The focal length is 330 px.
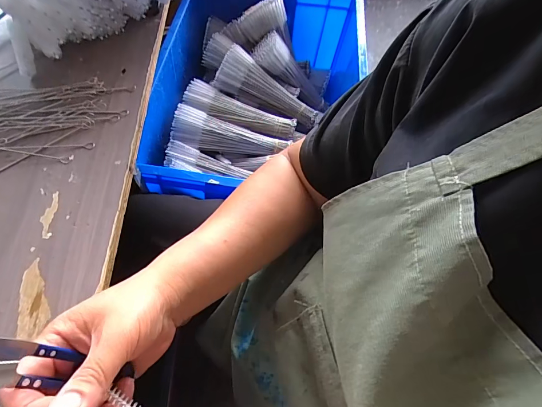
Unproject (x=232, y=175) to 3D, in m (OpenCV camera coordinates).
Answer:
(-0.077, -0.056, 0.647)

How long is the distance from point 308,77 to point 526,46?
76.6 cm

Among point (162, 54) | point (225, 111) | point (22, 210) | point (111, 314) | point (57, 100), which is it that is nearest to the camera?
point (111, 314)

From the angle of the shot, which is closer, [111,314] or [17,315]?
[111,314]

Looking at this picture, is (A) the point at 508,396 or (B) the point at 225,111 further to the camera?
(B) the point at 225,111

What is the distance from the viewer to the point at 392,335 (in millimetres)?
172

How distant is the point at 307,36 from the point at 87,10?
0.655 m

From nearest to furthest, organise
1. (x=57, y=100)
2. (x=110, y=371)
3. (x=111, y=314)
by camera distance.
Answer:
(x=110, y=371), (x=111, y=314), (x=57, y=100)

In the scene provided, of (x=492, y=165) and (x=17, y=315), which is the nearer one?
(x=492, y=165)

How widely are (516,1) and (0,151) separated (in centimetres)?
46.6

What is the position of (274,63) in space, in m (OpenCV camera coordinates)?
(0.006, -0.320, 0.764)

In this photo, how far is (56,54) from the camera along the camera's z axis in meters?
0.381

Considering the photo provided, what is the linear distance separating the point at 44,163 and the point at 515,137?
0.418 meters

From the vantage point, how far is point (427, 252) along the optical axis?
6.61 inches

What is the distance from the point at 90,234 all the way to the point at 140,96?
0.194 meters

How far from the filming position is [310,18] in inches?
33.81

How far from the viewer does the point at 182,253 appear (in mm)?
272

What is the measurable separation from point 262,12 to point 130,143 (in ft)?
1.739

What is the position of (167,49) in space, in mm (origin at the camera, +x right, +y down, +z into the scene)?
(-207, -305, 645)

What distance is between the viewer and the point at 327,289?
23.3 centimetres

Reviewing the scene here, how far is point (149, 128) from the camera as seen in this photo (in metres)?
0.621

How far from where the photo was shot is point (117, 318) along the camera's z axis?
209 mm

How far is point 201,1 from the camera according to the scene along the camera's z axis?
744mm
